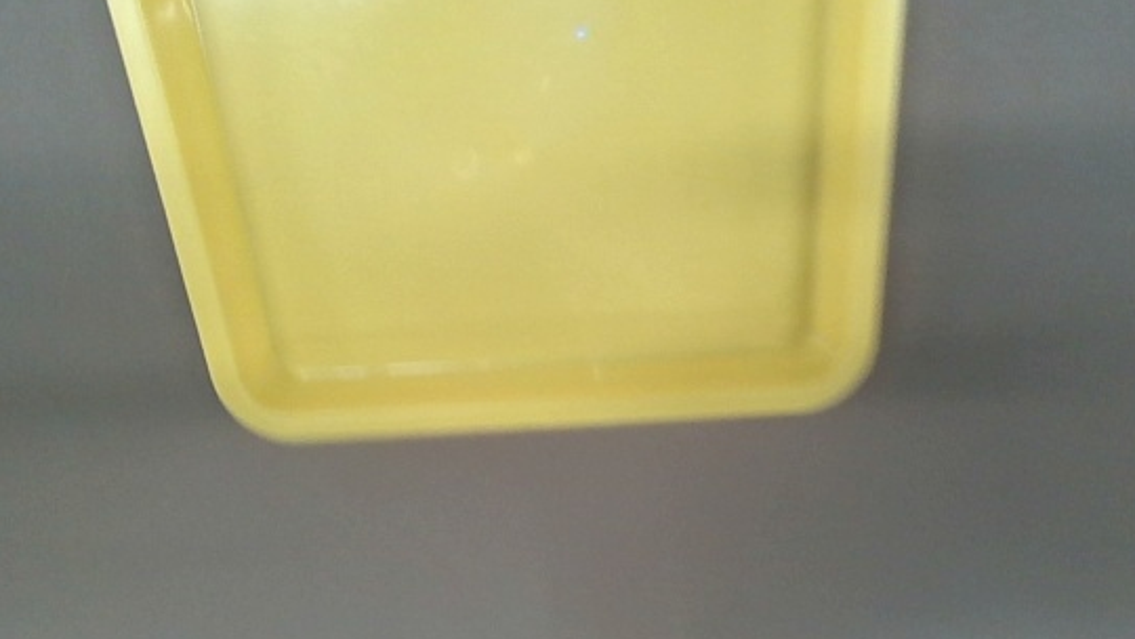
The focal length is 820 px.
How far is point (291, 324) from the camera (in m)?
0.43
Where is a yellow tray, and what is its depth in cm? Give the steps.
Position in the image: (518, 165)
Opposite edges: (152, 160), (892, 160)
Apparent span = 892 − 152 = 740 px
Physical span ≈ 33.8 cm
Depth = focal length × physical span ÷ apparent span = 820 × 33.8 ÷ 740 = 37.5 cm
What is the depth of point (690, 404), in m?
0.42
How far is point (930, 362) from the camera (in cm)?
43.0
